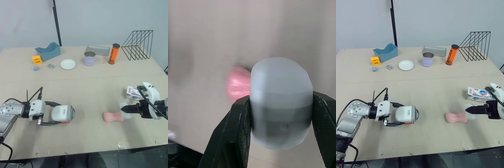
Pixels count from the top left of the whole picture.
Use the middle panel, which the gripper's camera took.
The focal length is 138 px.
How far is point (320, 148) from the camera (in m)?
0.08
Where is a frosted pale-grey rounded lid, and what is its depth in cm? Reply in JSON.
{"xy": [280, 105], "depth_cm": 7.7}
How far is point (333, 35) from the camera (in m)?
0.14
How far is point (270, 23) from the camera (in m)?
0.16
